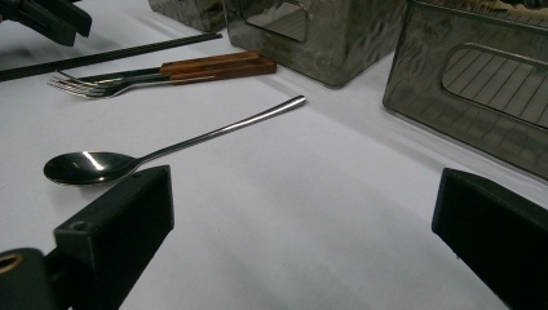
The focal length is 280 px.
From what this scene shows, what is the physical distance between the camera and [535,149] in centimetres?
15.6

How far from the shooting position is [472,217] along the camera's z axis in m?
0.077

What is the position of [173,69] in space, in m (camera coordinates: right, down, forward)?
(-0.095, -0.082, 0.266)

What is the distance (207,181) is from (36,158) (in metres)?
0.138

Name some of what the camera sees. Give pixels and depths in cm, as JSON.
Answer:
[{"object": "spoon", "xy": [83, 167], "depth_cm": 17.8}]

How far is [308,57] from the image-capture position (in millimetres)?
236

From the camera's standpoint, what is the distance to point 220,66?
262mm

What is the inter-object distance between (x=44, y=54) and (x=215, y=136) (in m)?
0.282

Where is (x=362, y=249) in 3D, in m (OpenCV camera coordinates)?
(0.045, 0.048, 0.142)

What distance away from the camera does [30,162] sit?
0.206 m

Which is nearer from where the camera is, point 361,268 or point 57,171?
point 361,268

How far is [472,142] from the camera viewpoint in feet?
0.590

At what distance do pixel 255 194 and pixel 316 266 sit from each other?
0.055m

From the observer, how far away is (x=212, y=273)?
5.51 inches

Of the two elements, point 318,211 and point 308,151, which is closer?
point 318,211

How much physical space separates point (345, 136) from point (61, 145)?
21.6cm

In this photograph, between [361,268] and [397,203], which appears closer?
[361,268]

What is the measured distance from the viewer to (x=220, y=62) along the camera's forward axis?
0.872 ft
